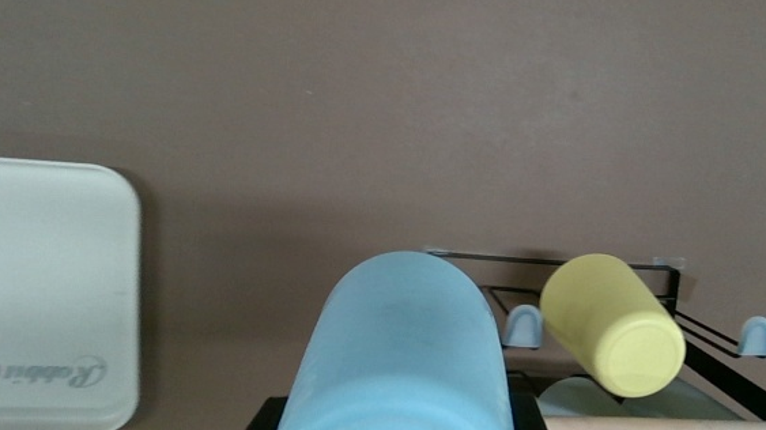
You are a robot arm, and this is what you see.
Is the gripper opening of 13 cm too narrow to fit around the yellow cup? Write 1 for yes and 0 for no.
0
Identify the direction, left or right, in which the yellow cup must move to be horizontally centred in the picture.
left
